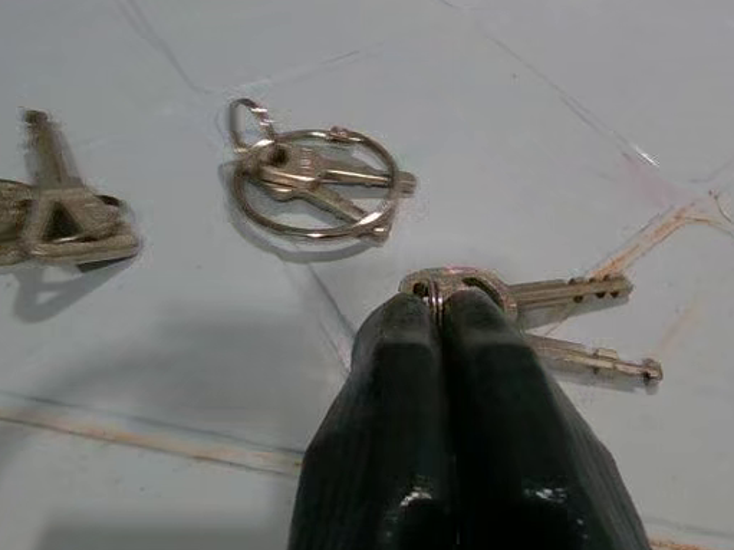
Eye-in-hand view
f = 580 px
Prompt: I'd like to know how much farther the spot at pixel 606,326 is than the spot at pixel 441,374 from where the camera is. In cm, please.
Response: 5.1 cm

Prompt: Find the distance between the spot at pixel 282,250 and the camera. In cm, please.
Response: 13.7 cm

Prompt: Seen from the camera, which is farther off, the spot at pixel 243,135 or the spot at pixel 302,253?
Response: the spot at pixel 243,135

